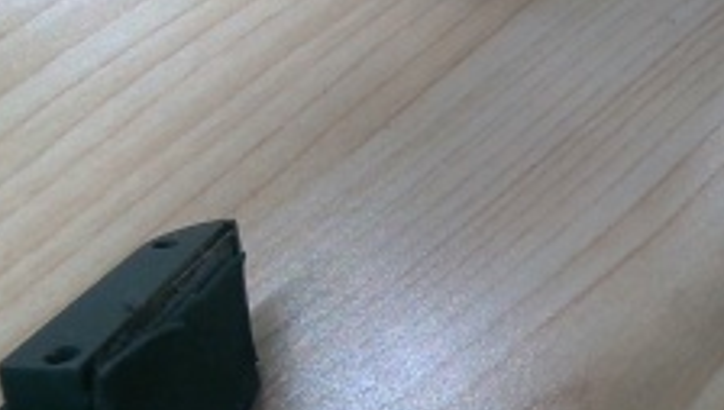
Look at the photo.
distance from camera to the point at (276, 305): 10.9 cm
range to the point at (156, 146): 12.7 cm
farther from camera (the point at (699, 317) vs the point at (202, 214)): the point at (202, 214)
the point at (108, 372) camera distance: 6.5 cm
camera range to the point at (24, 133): 13.2 cm
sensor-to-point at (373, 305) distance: 10.7 cm
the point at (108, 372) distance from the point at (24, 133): 7.9 cm
